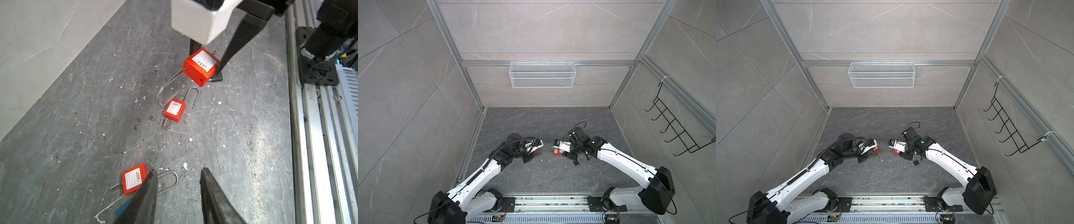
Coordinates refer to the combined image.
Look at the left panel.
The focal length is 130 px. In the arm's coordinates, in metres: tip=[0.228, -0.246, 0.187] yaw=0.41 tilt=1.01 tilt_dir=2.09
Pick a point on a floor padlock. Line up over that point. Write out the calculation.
Floor padlock: at (133, 179)
Where the gripper would land: (192, 183)
Offset right in the picture ≈ -0.113 m
Offset up in the picture ≈ 0.006 m
Picture right, in the arm's axes = (cos(yaw), sin(yaw)) = (cos(0.41), sin(0.41)) = (0.917, 0.399)
Picture up, in the arm's axes = (-sin(yaw), cos(yaw)) = (-0.399, 0.917)
Move = offset right × picture right + offset up × picture up = -0.113 × (0.917, 0.399) + 0.006 × (-0.399, 0.917) = (-0.106, -0.040) m
New position = tip + move = (0.228, -0.246) + (-0.106, -0.040) = (0.122, -0.286) m
Length of the move = √((-0.106)² + (-0.040)²) = 0.113 m
Lined up before moving (within 0.02 m)? 0.113 ≥ 0.02, so no
